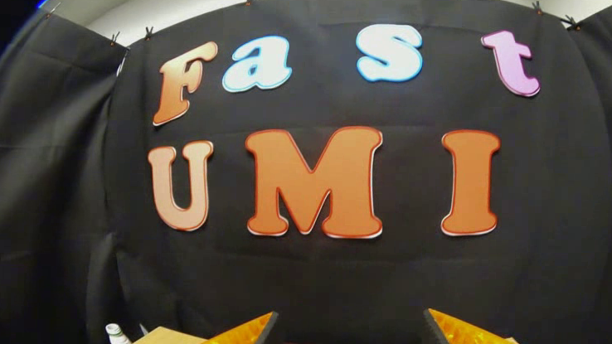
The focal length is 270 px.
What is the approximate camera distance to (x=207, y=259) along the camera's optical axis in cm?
73.4

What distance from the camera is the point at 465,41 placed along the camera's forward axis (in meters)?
0.581

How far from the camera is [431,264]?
56.3cm

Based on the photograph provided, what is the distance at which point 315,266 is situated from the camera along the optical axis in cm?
63.8

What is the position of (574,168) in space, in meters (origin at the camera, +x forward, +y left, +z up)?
(0.466, -0.713, 0.044)

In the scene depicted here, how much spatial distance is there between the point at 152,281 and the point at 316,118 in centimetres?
85.8

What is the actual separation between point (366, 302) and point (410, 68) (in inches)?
27.39

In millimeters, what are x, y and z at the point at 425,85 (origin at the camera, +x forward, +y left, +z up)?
(603, -284, 257)

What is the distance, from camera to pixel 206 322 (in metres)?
0.732

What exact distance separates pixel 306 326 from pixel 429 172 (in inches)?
22.40

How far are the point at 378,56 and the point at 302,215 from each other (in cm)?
51.2

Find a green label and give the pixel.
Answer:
(119, 342)

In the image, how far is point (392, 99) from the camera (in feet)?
2.043

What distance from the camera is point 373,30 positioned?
0.653 metres

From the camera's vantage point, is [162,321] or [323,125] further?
[162,321]

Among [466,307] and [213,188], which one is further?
[213,188]

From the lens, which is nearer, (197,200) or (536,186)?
(536,186)

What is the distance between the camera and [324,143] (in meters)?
0.657
